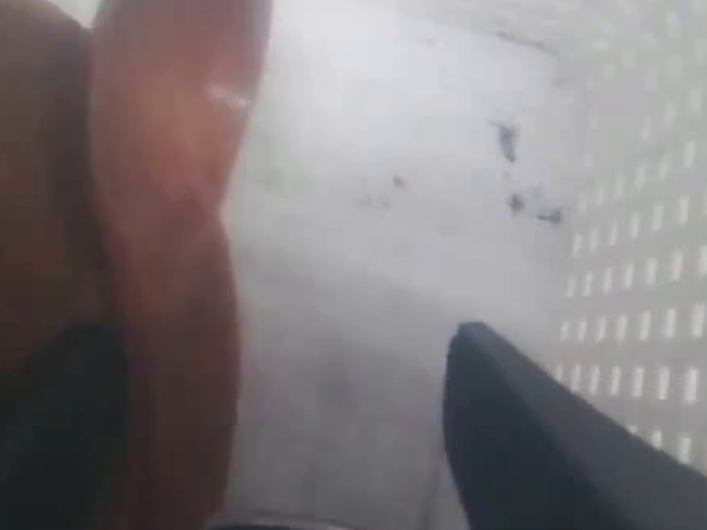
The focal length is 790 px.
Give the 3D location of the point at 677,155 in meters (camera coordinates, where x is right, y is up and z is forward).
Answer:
(0.056, 0.019, 0.144)

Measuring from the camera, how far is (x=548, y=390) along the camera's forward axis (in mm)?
100

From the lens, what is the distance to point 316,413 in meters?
0.169

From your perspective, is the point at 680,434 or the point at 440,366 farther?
the point at 440,366

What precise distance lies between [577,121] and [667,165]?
0.038 meters

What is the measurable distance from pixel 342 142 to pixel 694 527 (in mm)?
120

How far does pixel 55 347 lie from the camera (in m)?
0.103

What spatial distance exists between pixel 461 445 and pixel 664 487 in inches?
1.57

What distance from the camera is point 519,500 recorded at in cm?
9.6

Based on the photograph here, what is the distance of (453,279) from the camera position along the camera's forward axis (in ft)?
0.574

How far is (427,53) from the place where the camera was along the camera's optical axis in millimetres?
180

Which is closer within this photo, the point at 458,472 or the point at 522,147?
the point at 458,472

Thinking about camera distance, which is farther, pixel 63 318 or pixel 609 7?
pixel 609 7

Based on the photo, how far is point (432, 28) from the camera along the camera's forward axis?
180mm

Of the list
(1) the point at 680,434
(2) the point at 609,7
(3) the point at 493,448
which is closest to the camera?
(3) the point at 493,448

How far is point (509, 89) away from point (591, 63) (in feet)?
0.059

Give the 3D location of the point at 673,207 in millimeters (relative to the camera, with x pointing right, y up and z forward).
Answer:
(55, 10, 142)

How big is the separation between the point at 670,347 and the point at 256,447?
8.2 centimetres

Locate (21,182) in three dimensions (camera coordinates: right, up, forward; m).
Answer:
(-0.050, 0.012, 0.117)

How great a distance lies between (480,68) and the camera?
180 millimetres

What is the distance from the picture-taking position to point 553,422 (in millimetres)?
91

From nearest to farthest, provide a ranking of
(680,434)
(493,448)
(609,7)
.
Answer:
(493,448)
(680,434)
(609,7)

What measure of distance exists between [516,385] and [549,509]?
1.6cm
